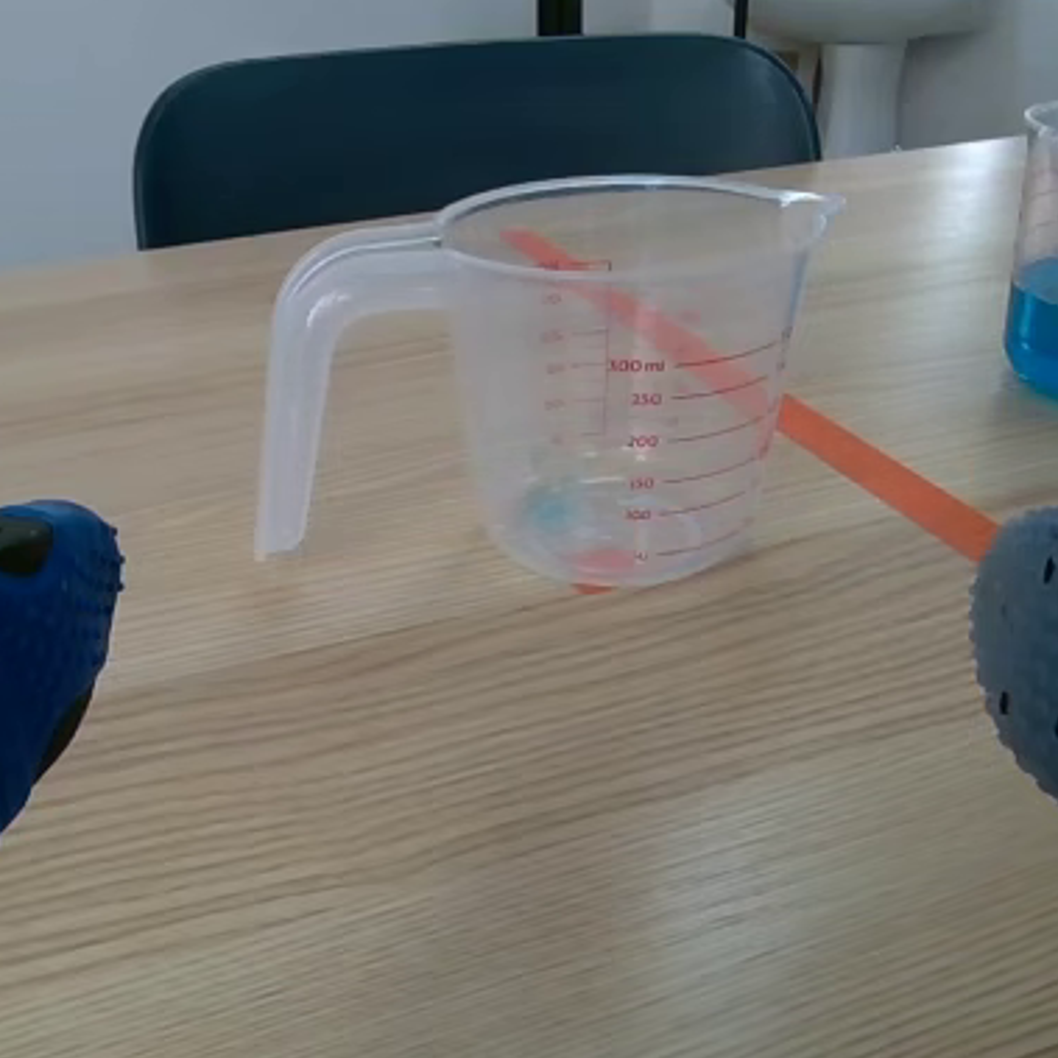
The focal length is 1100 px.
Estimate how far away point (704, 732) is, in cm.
23.5
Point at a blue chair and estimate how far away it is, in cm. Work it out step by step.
Pixel: (436, 132)
Endpoints: (135, 163), (794, 76)
Size in the image = sqrt((794 - 135)^2 + (163 - 76)^2) = 665 px
Actual size: about 42.5 cm
Distance = focal length * actual size / size in the image = 1100 * 42.5 / 665 = 70.3 cm
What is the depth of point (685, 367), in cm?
24.0
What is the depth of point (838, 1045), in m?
0.171
